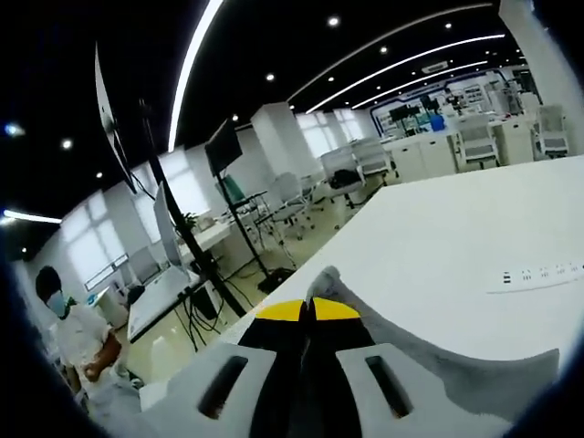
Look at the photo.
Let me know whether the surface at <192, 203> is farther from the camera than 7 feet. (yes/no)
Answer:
yes
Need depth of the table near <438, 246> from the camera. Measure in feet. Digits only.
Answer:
1.1
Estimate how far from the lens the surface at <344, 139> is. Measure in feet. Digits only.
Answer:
18.9
